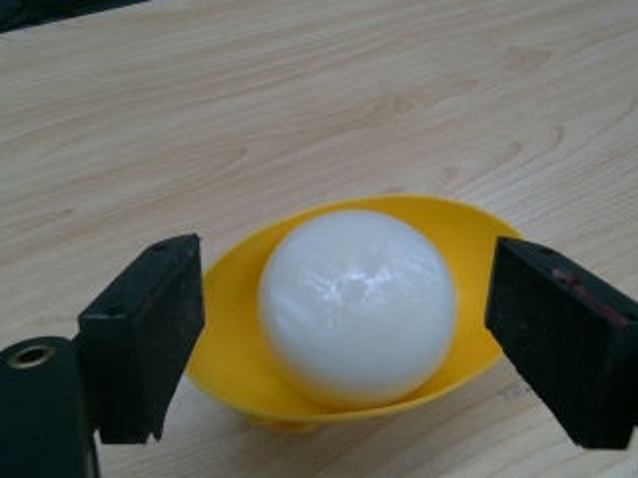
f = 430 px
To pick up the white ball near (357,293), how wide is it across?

6.1 cm.

